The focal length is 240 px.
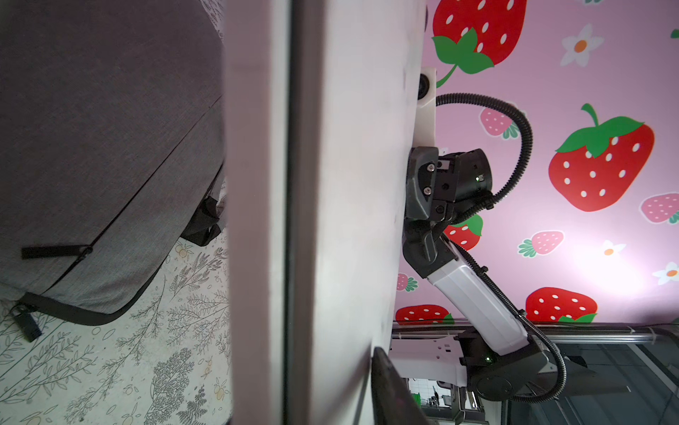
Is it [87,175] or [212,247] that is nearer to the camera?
[87,175]

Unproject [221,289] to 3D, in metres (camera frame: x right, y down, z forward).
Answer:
(-0.163, 0.096, 0.349)

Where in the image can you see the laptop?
(348, 183)

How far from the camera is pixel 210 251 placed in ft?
1.11

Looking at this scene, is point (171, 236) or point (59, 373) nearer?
point (59, 373)

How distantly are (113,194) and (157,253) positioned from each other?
0.216 ft

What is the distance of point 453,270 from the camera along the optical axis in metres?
0.32

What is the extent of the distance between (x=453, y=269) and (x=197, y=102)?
15.70 inches

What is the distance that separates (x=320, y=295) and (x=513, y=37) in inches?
24.98

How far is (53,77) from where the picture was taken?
0.585 feet

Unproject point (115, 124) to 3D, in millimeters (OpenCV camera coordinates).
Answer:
(-197, -81, 215)

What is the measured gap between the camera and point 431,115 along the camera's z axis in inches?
8.47

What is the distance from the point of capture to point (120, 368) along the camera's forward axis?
22.3 centimetres

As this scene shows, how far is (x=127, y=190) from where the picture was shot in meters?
0.22

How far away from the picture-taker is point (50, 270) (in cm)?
16.5

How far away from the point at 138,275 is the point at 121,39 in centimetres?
21.5

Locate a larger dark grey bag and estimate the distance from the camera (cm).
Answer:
(92,147), 19.6 cm

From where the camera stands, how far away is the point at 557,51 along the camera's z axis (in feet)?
1.46

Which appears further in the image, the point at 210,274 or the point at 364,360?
the point at 210,274
